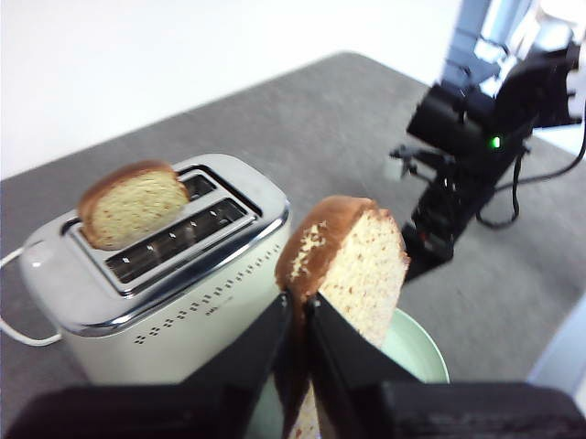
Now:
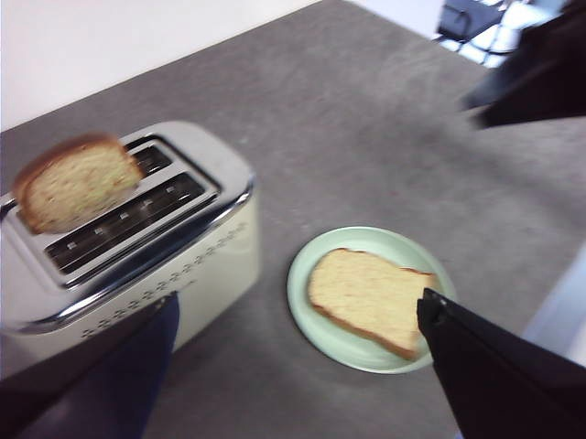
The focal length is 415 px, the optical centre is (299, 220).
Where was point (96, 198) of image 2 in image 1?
[148, 218]
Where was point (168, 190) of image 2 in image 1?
[213, 213]
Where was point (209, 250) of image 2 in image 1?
[248, 267]
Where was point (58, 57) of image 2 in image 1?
[100, 98]
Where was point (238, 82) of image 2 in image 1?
[261, 125]
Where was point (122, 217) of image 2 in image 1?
[171, 235]
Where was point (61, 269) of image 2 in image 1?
[119, 279]
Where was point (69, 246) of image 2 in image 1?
[124, 260]
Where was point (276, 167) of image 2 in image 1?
[297, 201]
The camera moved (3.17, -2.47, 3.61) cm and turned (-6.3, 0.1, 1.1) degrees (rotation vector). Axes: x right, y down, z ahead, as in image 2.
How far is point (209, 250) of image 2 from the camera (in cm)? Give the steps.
Match in image 1: (248, 267)
Lens distortion: small
With the camera's turn undone = (248, 267) rotated by (6.3, -0.1, -1.1) degrees = (248, 222)
Disparity in x = 248 − 209 = 39 px
Pixels from centre = 248 − 299 = -51 px
Depth = (focal length × move right − pixels from centre × move ahead) ÷ disparity = (415 × 3.17 − (-51) × 3.61) ÷ 39 = (1315.55 − (-184.11)) ÷ 39 = 1499.66 ÷ 39 = 38.5 cm
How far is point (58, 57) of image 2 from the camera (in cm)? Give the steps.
Match in image 1: (100, 98)
Lens distortion: small
With the camera's turn undone = (100, 98) rotated by (6.3, -0.1, -1.1) degrees = (88, 51)
Disparity in x = 88 − 58 = 30 px
Pixels from centre = 88 − 299 = -211 px
Depth = (focal length × move right − pixels from centre × move ahead) ÷ disparity = (415 × 3.17 − (-211) × 3.61) ÷ 30 = (1315.55 − (-761.71)) ÷ 30 = 2077.26 ÷ 30 = 69.2 cm
